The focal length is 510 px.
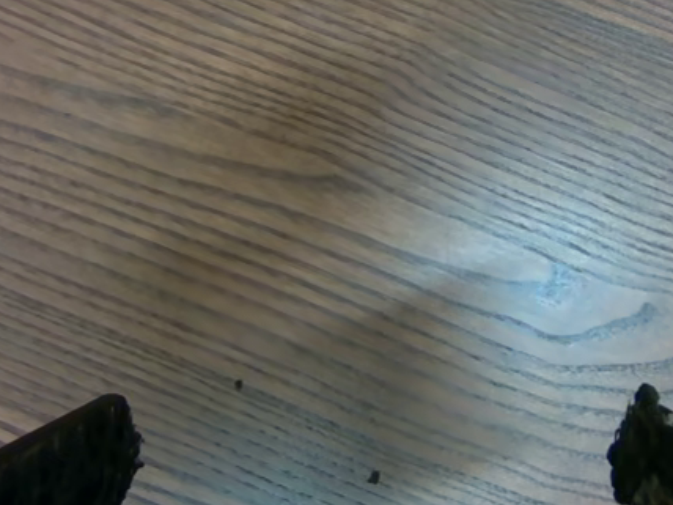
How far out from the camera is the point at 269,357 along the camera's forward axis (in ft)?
0.619

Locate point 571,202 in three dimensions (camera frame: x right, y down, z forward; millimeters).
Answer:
(86, -18, 178)

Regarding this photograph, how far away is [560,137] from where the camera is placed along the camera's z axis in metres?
0.178

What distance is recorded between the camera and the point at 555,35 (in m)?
0.179

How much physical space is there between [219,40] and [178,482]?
16.2 cm

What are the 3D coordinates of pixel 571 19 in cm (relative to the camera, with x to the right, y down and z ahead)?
(8.6, -8.6, 17.8)

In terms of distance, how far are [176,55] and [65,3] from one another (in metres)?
0.046

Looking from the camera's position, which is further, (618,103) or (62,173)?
(62,173)

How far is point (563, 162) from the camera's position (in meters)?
0.178

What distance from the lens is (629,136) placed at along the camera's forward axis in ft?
0.577

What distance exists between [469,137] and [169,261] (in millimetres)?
118

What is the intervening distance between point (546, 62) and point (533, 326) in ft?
0.318

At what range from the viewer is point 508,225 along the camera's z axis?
0.592 ft

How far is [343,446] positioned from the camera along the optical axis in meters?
0.186

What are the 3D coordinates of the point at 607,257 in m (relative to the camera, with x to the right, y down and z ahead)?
(0.099, 0.002, 0.177)

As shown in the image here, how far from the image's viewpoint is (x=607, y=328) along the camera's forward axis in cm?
17.6

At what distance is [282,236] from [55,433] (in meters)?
0.115

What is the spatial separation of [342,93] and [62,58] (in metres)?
0.105

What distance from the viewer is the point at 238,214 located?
0.624 feet
